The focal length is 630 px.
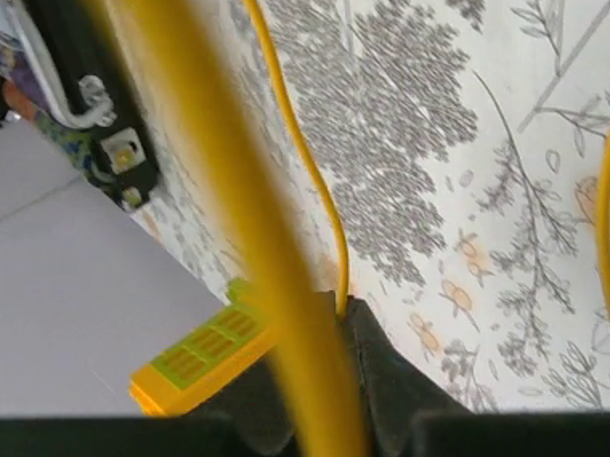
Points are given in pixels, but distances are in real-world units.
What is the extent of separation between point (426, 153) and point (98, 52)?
26.0 cm

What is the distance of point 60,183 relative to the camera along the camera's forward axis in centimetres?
74.3

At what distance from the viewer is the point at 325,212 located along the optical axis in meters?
0.311

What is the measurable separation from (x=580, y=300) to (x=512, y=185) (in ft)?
0.146

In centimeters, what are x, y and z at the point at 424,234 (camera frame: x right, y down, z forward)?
(4.9, 0.3, 25.3)

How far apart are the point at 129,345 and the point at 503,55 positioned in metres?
0.507

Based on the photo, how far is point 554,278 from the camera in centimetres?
20.6

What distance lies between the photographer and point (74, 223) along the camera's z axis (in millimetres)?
711

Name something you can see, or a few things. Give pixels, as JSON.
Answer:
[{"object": "yellow cable", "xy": [310, 167]}]

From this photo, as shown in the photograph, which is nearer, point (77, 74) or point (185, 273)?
point (77, 74)

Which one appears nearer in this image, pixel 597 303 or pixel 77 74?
pixel 597 303

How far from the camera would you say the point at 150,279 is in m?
0.654

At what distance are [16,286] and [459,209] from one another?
0.556 m

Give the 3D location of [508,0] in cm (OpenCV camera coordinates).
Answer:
(5.4, -6.0, 16.3)

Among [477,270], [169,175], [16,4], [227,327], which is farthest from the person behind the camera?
[169,175]

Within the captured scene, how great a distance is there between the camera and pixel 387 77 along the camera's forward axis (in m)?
0.219

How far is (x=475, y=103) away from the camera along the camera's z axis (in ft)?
0.631

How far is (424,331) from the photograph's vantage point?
0.972 feet
